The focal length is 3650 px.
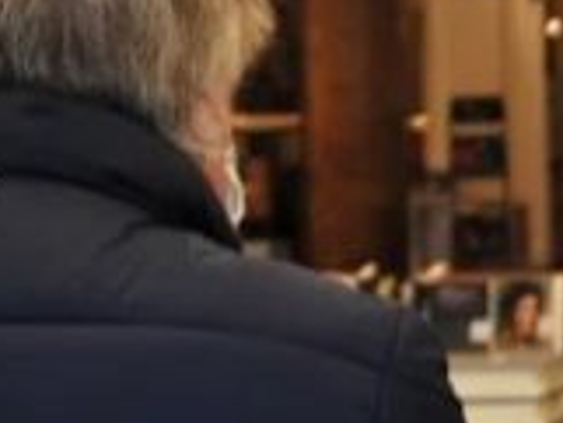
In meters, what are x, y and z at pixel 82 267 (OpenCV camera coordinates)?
(-0.11, 0.03, 2.09)

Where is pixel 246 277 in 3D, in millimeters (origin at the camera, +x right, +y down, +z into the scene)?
(-20, 38, 2100)

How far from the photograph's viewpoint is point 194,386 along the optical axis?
2.05m

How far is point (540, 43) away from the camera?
15929 millimetres

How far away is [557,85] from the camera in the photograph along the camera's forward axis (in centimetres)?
1681

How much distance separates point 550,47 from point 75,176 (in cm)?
1458

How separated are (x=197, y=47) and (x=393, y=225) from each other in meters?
11.3

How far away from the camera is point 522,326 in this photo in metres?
6.62

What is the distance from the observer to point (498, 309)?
261 inches

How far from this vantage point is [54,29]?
2.15 meters

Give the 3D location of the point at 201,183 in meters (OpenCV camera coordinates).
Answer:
(-0.05, -0.02, 2.18)

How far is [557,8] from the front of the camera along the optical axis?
1743 cm

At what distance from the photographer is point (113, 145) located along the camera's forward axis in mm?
2128

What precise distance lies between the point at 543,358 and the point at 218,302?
2763 millimetres

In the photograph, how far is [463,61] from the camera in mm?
15463
